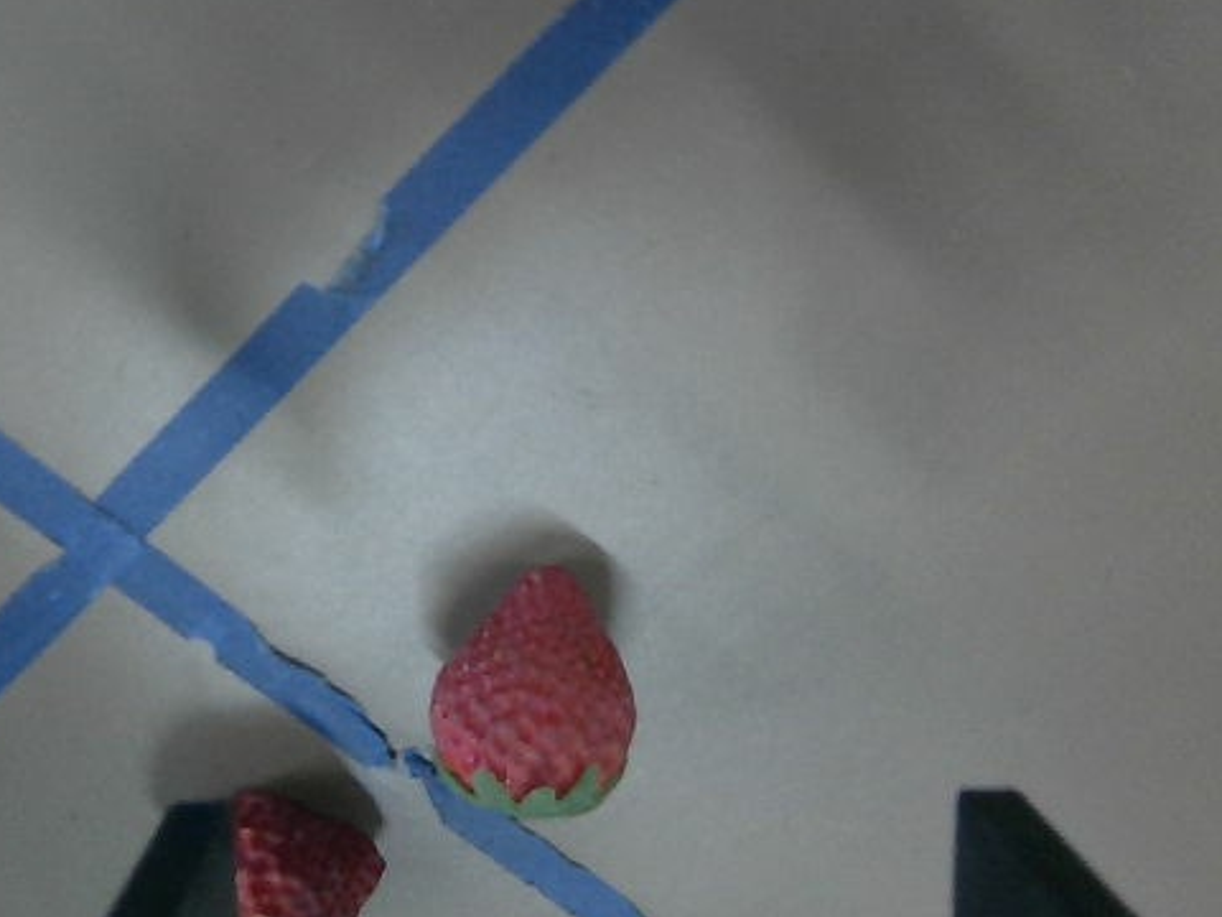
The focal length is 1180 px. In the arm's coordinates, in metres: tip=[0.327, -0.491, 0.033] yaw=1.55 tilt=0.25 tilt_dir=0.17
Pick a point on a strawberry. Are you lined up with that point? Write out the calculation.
Strawberry: pixel (530, 704)
Spot straight below the gripper: (578, 770)
Offset right in the image: about -0.007 m
Offset up in the image: about 0.009 m
Image right, in the arm's axes = (cos(yaw), sin(yaw)) = (cos(1.55), sin(1.55)) = (0.021, 1.000)
Image up, in the arm's axes = (-sin(yaw), cos(yaw)) = (-1.000, 0.021)
Move = offset right * image right + offset up * image up = -0.007 * (0.021, 1.000) + 0.009 * (-1.000, 0.021) = (-0.009, -0.007) m
New position = tip + move = (0.327, -0.491) + (-0.009, -0.007) = (0.318, -0.498) m
Distance to move = sqrt((-0.009)^2 + (-0.007)^2) = 0.011 m
Lined up (within 0.02 m)? 0.011 < 0.02, so yes
